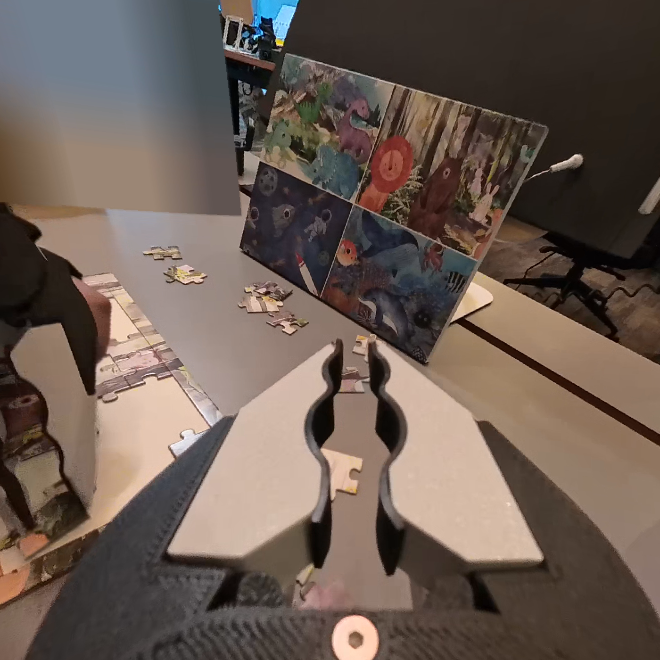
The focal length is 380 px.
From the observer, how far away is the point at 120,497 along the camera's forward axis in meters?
0.229

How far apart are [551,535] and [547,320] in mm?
532

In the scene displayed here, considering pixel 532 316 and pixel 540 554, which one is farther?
pixel 532 316

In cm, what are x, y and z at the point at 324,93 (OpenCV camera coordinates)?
(-0.2, -24.4, 43.7)

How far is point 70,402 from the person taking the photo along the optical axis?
209 millimetres

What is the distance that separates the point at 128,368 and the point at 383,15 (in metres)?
0.435

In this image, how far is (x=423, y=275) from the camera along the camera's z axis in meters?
0.380

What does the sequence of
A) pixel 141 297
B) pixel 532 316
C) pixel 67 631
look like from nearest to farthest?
pixel 67 631
pixel 141 297
pixel 532 316

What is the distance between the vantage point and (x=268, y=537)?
2.49 inches

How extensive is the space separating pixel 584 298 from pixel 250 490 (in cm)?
240.6

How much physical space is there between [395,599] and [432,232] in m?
0.308

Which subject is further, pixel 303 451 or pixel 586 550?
pixel 303 451

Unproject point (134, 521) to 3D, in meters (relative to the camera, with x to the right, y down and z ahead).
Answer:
(-0.035, 0.035, 0.068)

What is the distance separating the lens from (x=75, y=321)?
0.706 ft

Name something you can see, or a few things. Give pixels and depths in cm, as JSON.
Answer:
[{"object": "puzzle", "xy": [141, 352], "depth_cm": 34.2}, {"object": "upright picture board", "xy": [390, 219], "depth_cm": 40.0}]

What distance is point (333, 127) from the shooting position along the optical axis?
434 millimetres

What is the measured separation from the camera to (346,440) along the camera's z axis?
289mm

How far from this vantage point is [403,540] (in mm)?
65
